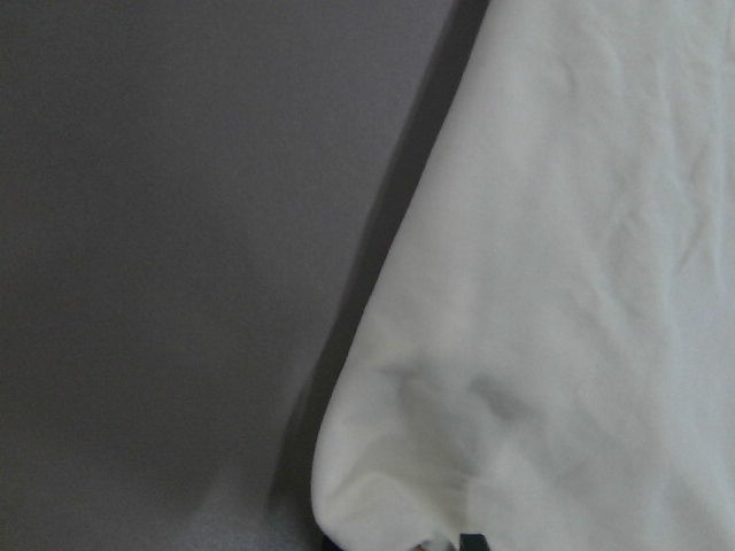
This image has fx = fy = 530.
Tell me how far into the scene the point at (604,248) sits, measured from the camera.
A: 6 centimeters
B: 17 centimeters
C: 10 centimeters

B

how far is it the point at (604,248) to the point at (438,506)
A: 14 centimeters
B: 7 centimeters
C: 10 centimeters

C

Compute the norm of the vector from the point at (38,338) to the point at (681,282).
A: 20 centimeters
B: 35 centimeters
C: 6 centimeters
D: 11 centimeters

A

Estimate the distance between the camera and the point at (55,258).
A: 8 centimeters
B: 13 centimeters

B

